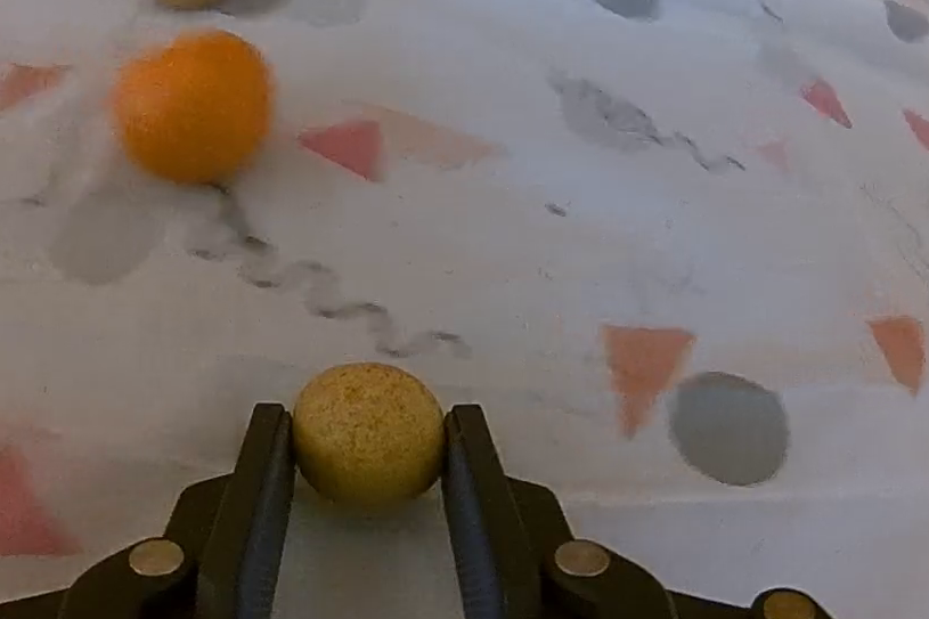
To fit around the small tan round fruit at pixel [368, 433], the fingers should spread 2.5 cm.
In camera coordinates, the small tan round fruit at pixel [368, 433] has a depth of 10.7 cm.
